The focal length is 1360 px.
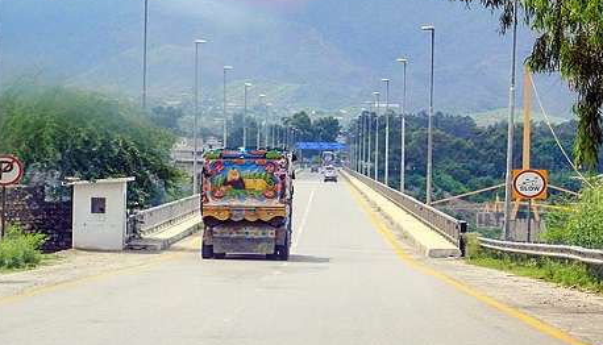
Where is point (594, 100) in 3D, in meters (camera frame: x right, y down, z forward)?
(4.44, -1.09, 20.60)

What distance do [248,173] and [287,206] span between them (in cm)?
165

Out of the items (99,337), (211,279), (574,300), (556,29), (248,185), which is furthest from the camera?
(248,185)

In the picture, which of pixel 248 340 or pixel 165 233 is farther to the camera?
pixel 165 233

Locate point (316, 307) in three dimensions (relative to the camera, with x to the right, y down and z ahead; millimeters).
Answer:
(242, 2166, 21863)

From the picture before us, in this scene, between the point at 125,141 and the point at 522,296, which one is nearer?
the point at 522,296

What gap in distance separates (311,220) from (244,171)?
35.2 meters

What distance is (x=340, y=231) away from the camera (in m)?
65.9

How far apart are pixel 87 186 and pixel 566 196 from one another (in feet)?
111

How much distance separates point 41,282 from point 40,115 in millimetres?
30818

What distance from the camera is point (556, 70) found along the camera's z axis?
21.6m

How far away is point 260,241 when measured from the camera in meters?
41.1

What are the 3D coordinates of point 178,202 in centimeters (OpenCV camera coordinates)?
(-569, 137, 6274)

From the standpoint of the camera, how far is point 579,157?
21.2m

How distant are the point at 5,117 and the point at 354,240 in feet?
51.9

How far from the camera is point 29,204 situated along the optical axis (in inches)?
2053

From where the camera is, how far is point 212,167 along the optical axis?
40510mm

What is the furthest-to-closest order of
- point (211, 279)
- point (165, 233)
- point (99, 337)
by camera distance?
point (165, 233) → point (211, 279) → point (99, 337)

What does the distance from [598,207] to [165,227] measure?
710 inches

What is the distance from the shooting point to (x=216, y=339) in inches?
636

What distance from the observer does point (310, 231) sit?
66103 millimetres

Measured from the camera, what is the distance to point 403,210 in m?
80.0

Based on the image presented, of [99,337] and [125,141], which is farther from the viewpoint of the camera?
[125,141]
